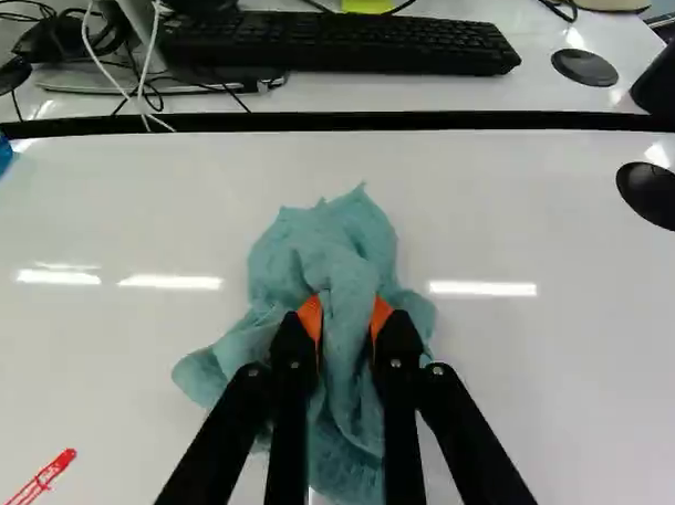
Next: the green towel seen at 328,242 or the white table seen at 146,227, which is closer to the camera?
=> The green towel
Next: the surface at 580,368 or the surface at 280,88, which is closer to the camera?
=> The surface at 580,368
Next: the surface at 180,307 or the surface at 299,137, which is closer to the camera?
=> The surface at 180,307
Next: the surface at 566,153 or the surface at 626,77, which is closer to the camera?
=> The surface at 566,153
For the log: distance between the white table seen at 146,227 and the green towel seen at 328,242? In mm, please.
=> 178 millimetres
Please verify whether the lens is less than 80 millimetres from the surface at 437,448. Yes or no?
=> No
